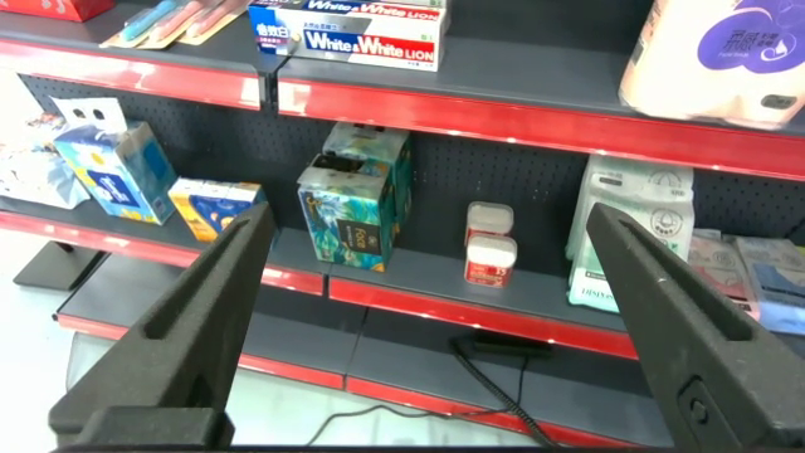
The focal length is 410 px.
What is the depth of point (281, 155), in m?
0.900
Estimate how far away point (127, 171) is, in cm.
70.4
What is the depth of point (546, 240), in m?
0.787
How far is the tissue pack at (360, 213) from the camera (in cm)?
67.1
